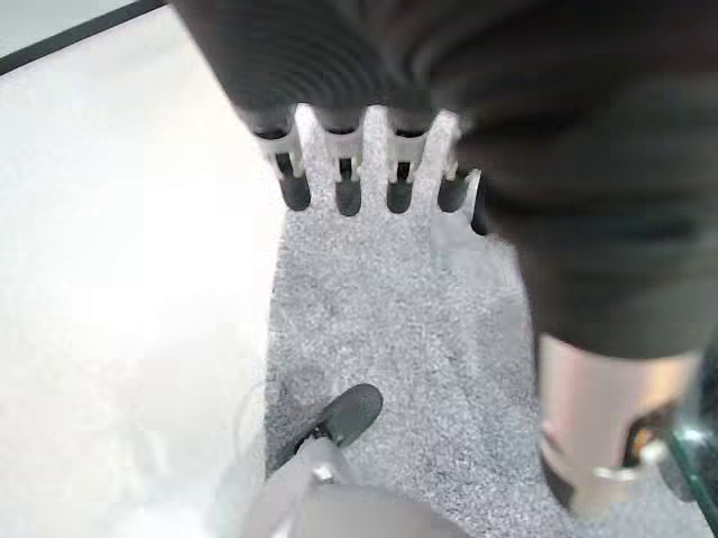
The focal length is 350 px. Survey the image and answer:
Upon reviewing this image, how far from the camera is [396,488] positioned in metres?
0.572

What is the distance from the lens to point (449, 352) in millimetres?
648

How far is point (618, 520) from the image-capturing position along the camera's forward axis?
1.876ft

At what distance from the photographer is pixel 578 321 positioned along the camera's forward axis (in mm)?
58

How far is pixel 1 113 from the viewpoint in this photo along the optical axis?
736 millimetres

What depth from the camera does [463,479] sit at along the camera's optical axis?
1.905ft

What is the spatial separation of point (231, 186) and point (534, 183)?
77.1 centimetres

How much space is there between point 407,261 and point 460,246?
119 millimetres

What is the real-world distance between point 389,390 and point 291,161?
1.794 ft

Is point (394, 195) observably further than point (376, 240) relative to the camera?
No

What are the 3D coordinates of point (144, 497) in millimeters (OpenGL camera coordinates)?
(-341, -322, -544)

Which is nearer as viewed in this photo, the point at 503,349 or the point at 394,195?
the point at 394,195

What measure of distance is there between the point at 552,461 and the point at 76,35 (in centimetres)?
121.1

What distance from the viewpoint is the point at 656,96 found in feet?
0.116

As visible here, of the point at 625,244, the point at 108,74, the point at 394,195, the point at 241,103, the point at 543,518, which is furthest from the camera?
the point at 108,74

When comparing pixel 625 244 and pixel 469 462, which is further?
pixel 469 462

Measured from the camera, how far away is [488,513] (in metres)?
0.566

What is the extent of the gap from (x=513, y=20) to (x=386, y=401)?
61.9cm

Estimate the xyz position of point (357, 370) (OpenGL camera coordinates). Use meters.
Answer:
(-0.014, -0.146, -0.626)

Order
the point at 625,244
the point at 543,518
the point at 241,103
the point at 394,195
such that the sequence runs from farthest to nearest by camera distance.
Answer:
the point at 543,518 > the point at 394,195 > the point at 241,103 > the point at 625,244

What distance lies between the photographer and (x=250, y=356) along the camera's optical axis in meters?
0.622

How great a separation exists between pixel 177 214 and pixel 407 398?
56.7 centimetres

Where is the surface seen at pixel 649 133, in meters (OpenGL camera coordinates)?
(0.030, 0.017, -0.038)
